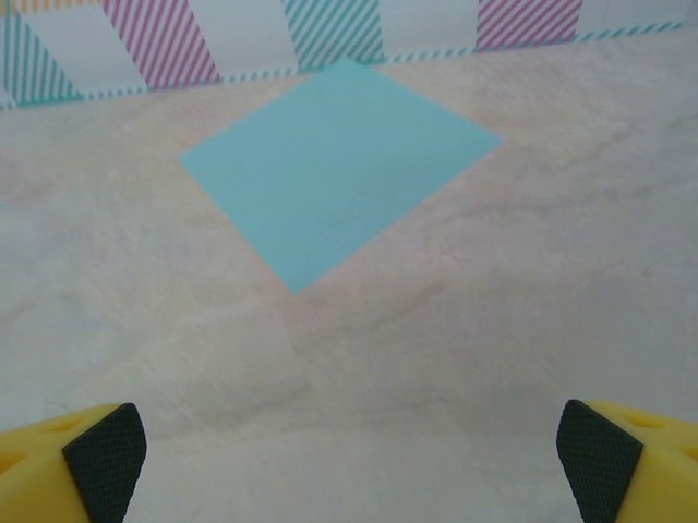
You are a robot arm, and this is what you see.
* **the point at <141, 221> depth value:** 33.0 cm
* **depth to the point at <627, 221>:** 25.7 cm
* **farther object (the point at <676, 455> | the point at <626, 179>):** the point at <626, 179>
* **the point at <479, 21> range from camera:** 37.6 cm
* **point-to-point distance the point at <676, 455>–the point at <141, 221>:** 34.2 cm
